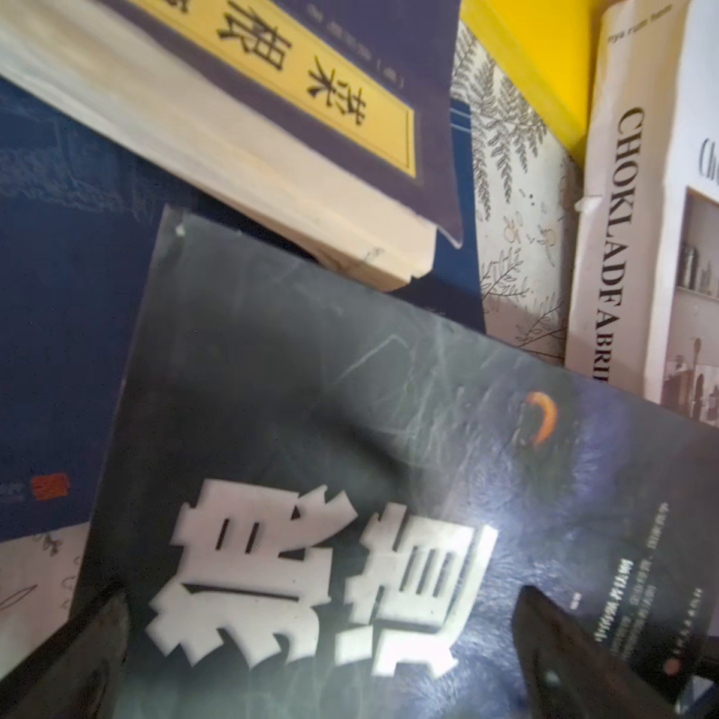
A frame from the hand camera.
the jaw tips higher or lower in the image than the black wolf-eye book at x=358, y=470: lower
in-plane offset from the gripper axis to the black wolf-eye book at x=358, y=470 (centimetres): 1.0 to the right; 2.2 up
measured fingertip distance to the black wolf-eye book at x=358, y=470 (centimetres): 3.1
